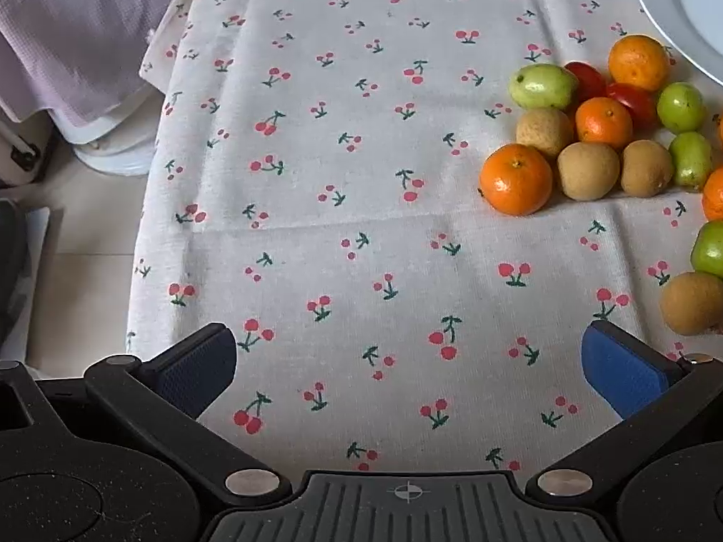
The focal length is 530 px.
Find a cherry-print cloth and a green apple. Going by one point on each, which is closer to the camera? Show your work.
Cherry-print cloth: at (331, 61), depth ≈ 31.2 cm
Green apple: at (542, 83), depth ≈ 25.9 cm
Depths: 25.9 < 31.2
Closer to the camera: green apple
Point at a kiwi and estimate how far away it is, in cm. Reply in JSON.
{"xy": [649, 171], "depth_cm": 22.9}
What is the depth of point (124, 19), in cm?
52.4
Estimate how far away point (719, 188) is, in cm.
21.4
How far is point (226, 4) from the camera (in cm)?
35.6
